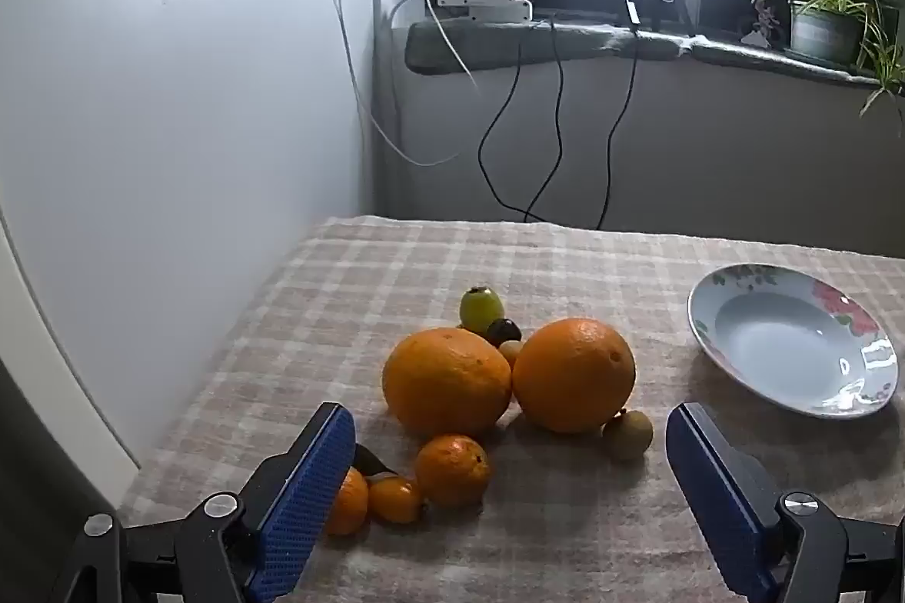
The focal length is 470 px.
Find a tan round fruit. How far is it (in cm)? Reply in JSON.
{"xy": [630, 434], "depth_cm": 24.4}
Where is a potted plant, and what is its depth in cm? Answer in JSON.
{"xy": [824, 17], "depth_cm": 59.5}
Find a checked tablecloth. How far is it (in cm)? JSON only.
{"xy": [597, 540], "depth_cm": 20.9}
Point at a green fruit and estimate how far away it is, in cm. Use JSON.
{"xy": [482, 309], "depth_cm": 34.3}
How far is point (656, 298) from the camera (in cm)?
39.1
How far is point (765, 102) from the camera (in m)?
0.651
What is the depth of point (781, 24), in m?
1.112
